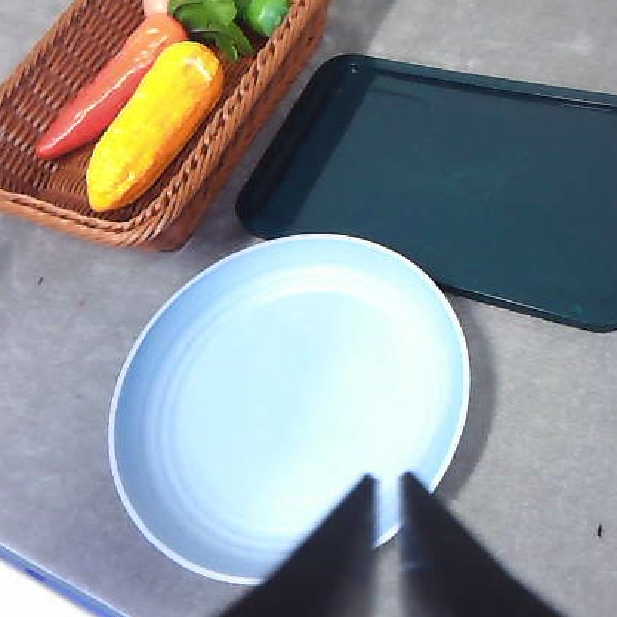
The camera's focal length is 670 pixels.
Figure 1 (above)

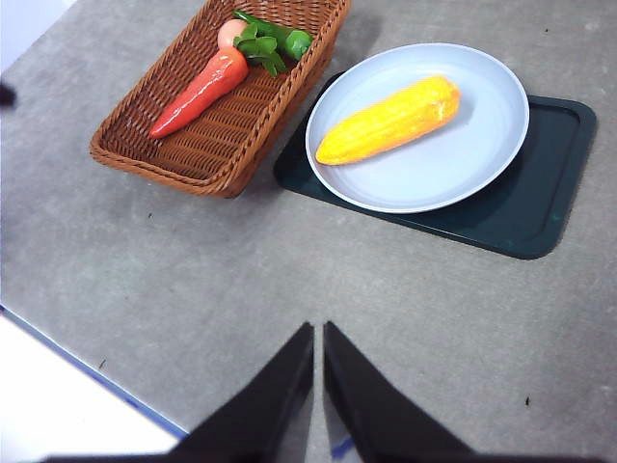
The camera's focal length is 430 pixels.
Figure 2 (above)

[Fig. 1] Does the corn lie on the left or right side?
Left.
